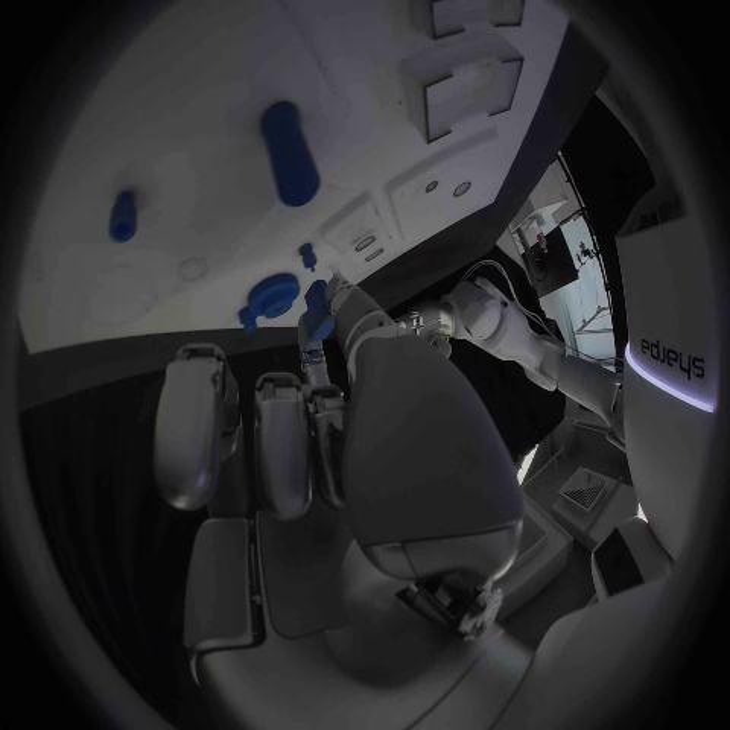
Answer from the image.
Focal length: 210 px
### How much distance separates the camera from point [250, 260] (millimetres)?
154 millimetres

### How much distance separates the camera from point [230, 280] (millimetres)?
160 millimetres

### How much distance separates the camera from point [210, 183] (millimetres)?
72 millimetres

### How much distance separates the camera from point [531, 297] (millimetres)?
1221 millimetres

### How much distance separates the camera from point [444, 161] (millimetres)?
134 millimetres

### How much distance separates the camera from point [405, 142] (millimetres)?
110 millimetres

